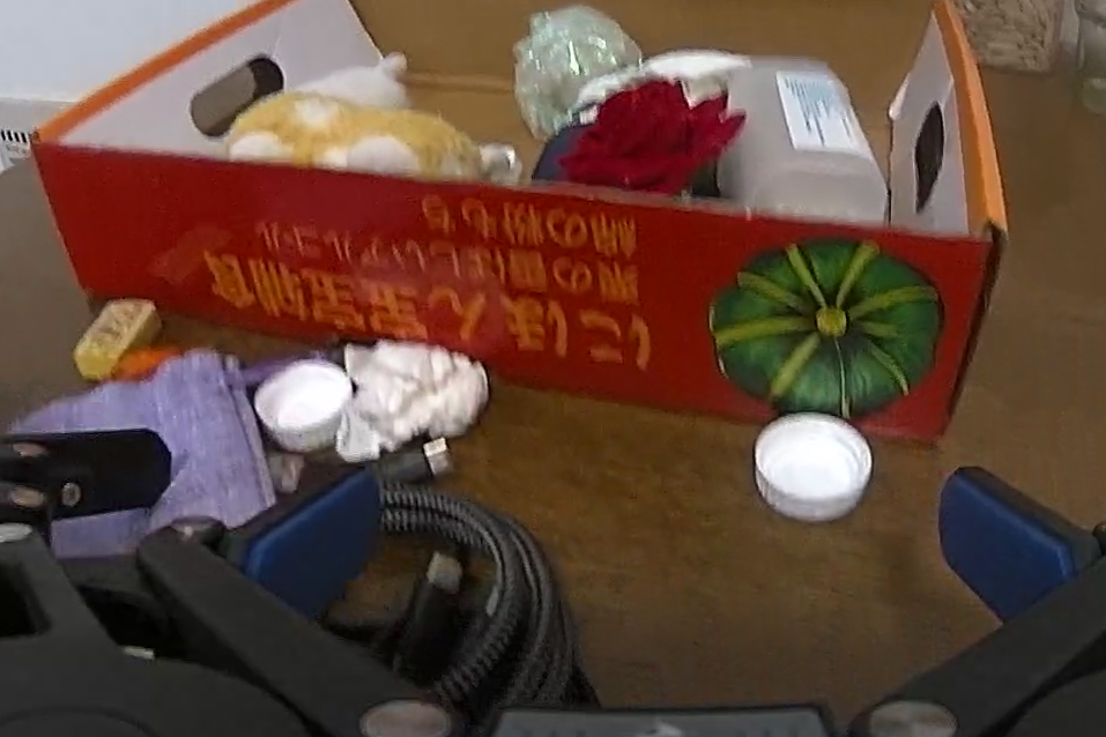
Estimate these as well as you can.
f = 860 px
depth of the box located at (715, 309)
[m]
0.223 metres

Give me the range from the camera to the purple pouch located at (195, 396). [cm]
22.6 centimetres

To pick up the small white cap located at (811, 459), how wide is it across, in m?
0.031 metres

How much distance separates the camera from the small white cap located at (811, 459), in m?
0.220 metres

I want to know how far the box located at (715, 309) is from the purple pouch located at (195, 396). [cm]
15.4 centimetres

